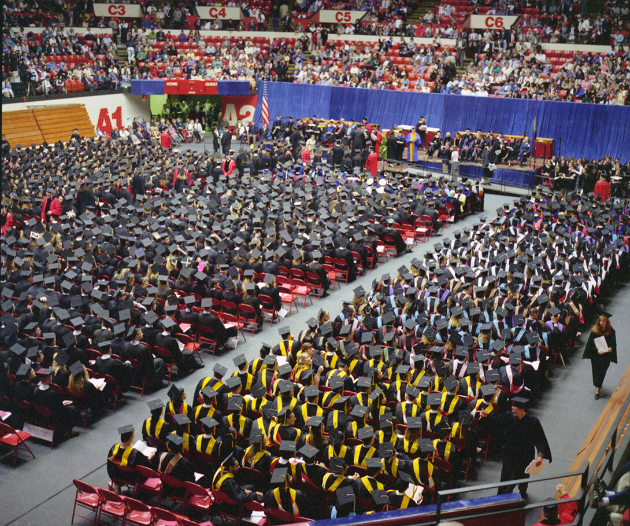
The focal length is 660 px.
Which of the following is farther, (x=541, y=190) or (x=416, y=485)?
(x=541, y=190)

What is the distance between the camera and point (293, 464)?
6375 millimetres

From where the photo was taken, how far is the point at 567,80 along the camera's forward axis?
24.5 m

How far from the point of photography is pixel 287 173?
66.7 ft

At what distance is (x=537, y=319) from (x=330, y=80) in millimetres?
21422

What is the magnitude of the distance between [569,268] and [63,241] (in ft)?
32.0

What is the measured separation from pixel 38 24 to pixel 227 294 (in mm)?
22580

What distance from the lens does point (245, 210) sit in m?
15.4

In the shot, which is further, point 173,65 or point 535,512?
point 173,65

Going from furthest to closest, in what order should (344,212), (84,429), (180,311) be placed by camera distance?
(344,212) → (180,311) → (84,429)

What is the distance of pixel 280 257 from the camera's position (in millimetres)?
12805

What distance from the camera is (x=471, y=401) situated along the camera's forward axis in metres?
7.79

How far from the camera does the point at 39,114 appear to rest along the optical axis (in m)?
24.6

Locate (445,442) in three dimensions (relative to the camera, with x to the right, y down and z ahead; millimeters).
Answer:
(1355, 1868, 6871)

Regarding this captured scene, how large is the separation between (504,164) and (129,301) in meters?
16.8

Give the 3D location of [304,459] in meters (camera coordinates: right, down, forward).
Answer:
(-0.11, 1.94, 6.52)

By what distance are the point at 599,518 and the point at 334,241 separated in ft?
30.2

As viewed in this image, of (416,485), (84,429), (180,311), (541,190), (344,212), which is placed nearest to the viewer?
(416,485)

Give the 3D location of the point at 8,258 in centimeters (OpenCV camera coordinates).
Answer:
(-552, -8, 1191)

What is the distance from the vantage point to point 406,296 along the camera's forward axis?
1043cm

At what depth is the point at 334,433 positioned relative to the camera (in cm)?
690

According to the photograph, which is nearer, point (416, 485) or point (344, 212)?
point (416, 485)

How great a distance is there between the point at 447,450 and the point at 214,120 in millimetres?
27435
